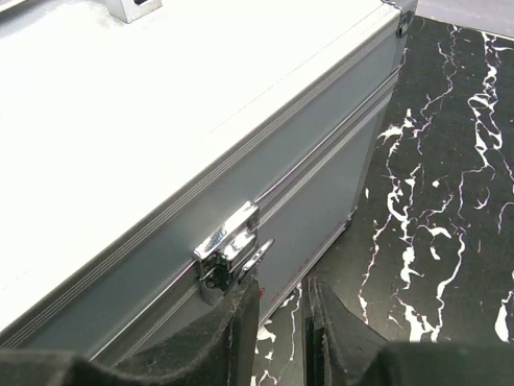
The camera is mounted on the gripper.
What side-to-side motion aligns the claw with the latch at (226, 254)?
Left 1.7 centimeters
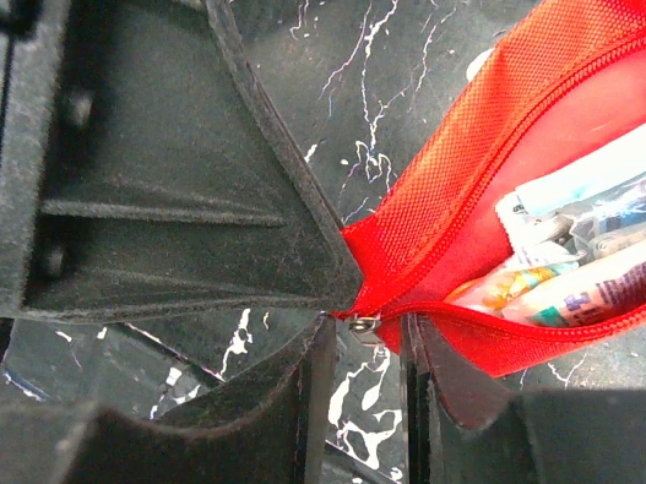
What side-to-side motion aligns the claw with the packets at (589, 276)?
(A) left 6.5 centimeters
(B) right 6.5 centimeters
B
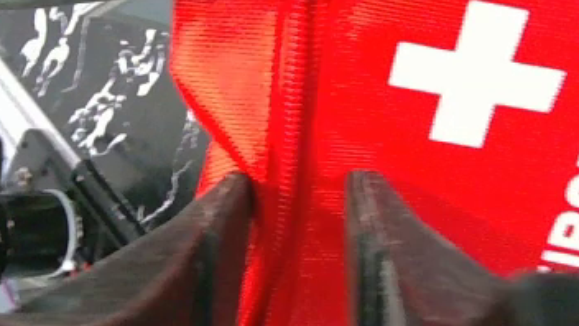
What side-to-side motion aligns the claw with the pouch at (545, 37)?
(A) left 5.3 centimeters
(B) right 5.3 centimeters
B
